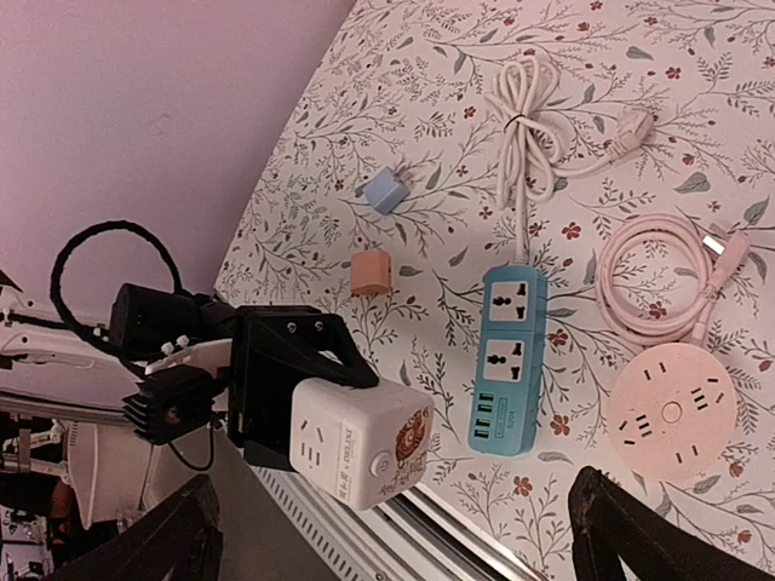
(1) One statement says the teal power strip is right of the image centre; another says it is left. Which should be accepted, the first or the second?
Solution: the first
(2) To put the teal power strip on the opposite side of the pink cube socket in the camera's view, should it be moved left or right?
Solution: left
